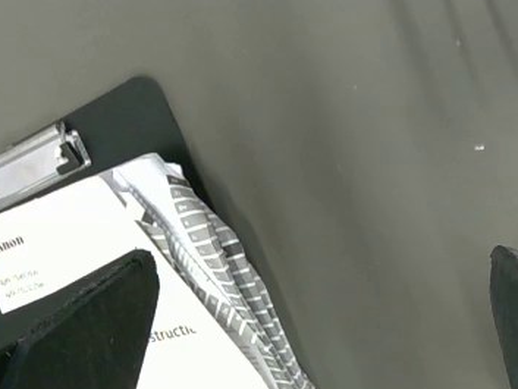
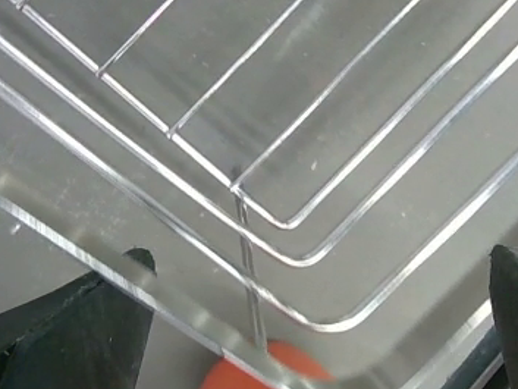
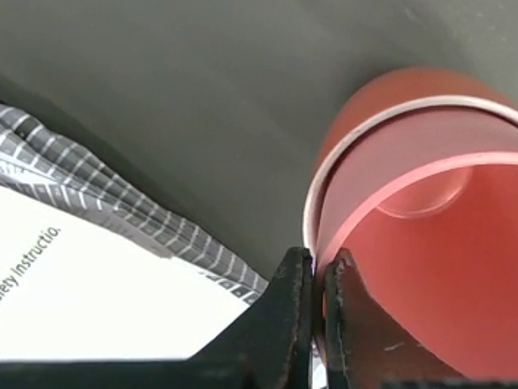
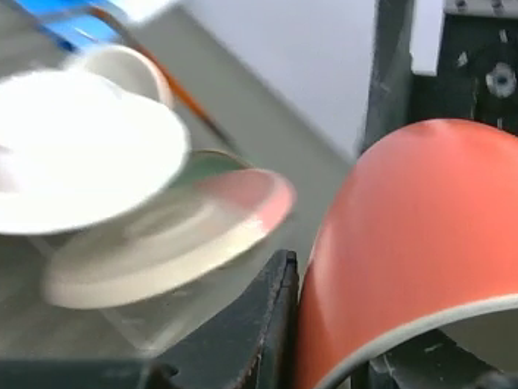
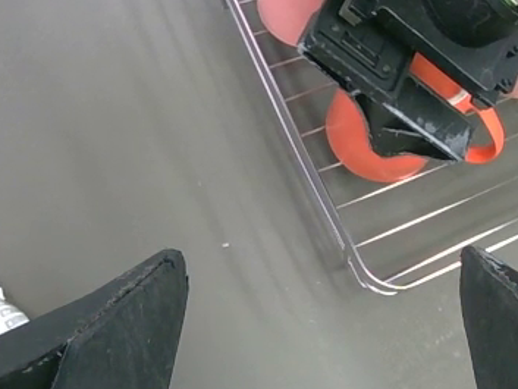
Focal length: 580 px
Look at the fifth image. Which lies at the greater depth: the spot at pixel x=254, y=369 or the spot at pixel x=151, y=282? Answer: spot at pixel x=254, y=369
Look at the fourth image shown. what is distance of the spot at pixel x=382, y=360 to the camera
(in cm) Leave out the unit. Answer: 7.8
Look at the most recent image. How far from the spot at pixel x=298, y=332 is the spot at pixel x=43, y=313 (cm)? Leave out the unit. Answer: 17.0
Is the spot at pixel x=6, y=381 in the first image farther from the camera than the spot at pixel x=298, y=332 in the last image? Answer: no
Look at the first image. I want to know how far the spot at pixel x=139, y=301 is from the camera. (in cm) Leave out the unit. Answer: 13.9
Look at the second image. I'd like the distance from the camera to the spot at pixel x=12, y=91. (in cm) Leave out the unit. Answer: 20.8
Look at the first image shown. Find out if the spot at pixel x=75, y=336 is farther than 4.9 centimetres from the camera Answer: yes
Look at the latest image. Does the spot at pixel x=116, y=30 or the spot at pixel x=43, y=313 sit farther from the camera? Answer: spot at pixel x=116, y=30
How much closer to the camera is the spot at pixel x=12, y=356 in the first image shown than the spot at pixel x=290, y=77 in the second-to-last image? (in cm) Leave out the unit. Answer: 87.8
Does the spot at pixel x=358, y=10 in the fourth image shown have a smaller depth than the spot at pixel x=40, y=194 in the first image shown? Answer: no
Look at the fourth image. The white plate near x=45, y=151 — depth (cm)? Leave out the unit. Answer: 44.0
